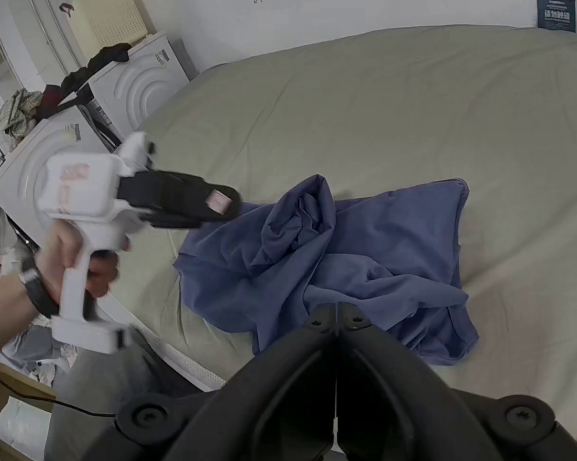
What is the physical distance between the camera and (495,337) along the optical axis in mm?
185

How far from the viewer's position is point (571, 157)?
22.1 cm

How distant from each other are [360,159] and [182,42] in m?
1.598

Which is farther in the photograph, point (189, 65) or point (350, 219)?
point (189, 65)

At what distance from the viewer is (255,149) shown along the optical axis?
521 millimetres

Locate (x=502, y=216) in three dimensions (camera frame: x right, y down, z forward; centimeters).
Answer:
(23.9, -0.9, 24.1)

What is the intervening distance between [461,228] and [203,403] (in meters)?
0.294

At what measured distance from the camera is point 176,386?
0.379 metres

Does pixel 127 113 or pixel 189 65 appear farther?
pixel 189 65

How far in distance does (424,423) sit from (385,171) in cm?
34.7

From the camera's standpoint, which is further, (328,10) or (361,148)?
(328,10)

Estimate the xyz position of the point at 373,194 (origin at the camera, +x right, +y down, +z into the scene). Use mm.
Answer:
(110, -46, 337)

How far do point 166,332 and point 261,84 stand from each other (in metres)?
0.727

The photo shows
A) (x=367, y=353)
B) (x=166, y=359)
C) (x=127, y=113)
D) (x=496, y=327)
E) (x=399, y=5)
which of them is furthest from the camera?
(x=127, y=113)

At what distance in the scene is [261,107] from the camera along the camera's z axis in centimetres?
64.4

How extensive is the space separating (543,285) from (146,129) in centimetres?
125.2

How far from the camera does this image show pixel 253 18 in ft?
3.431

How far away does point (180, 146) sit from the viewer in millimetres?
694

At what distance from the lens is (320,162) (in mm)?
417

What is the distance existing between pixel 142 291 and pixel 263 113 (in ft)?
1.538

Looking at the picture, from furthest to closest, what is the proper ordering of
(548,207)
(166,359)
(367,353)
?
1. (166,359)
2. (548,207)
3. (367,353)

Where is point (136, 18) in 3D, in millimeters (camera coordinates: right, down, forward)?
(-999, -1208, 1155)

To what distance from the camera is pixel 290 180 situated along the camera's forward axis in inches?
16.54
